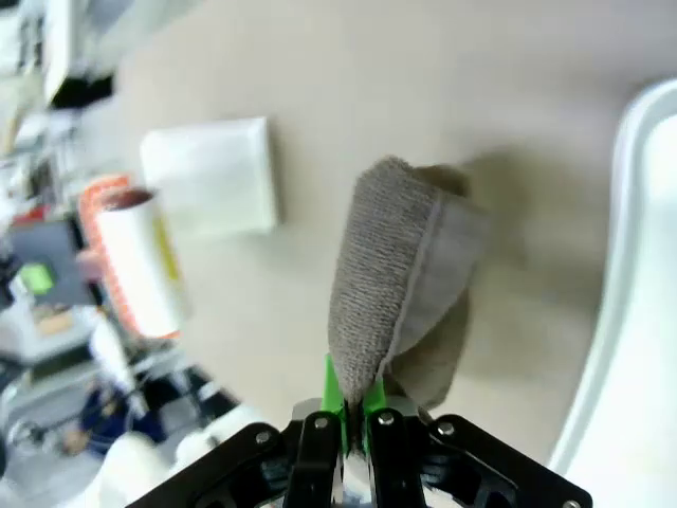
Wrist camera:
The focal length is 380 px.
If you measured straight from the point at (414, 86) to the point at (374, 78) with a ruler, what would you get? Roughly is fine. Don't use digits.
Answer:
three centimetres
Would the point at (414, 86) be more than 10 centimetres from the camera in this shot?
Answer:
yes
The point at (614, 417) or the point at (374, 78), farther from camera?
Answer:
the point at (374, 78)
How far back from the lens is the point at (583, 112)? Roughly is fine. Don't use digits.
Answer:
seventeen centimetres
dist the point at (614, 417) to the point at (31, 452)? Roughly is fine. Don't use digits.
Answer:
four hundred sixty centimetres
How far from the camera would you say the point at (31, 452) is? Roughly is fine. Don't use digits.
Answer:
two hundred seventy-one centimetres
As seen in the photo, which lies farther from the camera: the point at (599, 452) or the point at (638, 241)?
Answer:
the point at (599, 452)
Using depth, how far is the point at (599, 452) from the point at (638, 241)? Roughly is fine. Don't use digits.
Answer:
fifteen centimetres
